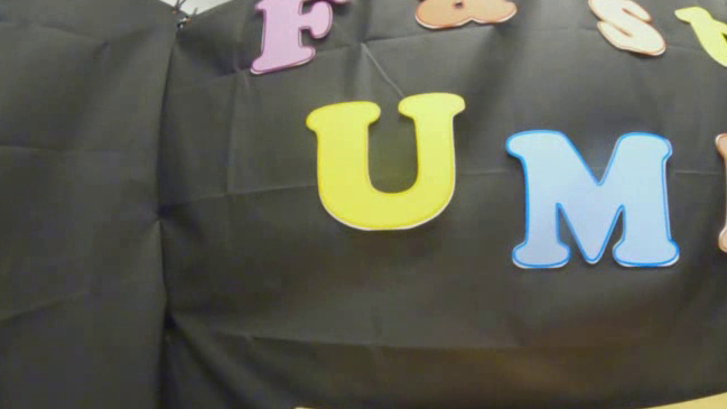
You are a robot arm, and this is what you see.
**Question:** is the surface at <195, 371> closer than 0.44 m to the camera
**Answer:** no

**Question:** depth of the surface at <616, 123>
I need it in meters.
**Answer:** about 0.661 m

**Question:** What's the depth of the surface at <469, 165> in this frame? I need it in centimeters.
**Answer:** about 76.6 cm

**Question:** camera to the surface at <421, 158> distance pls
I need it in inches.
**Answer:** about 31.2 in

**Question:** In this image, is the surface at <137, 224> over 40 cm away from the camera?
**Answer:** yes

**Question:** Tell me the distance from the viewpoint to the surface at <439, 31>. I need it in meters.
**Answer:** about 0.881 m

